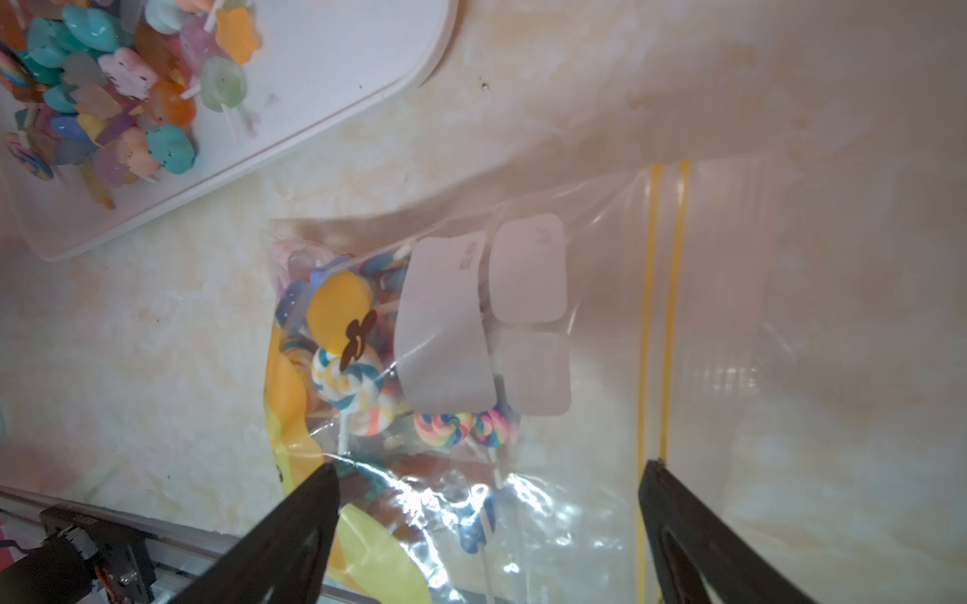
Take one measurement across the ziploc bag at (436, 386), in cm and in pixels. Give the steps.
Actual size ≈ 14.8 cm
Endpoints: (265, 389), (638, 384)
Size in pixels = √((638 - 265)² + (389 - 384)²) = 373 px
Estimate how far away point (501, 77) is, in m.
0.13
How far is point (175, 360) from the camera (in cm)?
24.3
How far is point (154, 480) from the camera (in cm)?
29.1
